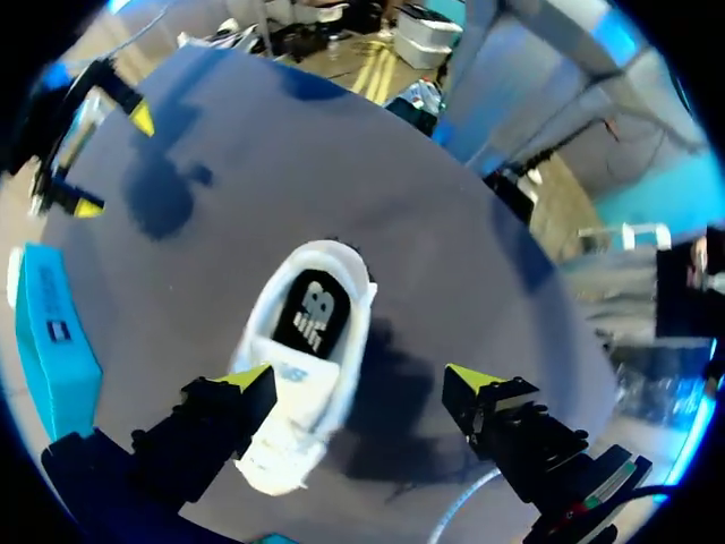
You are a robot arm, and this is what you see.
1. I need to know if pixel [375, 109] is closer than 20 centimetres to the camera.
Nope
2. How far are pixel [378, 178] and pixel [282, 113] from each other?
18 centimetres
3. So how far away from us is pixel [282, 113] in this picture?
28 centimetres
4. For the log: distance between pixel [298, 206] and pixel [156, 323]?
25 centimetres
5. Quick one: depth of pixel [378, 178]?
28 centimetres
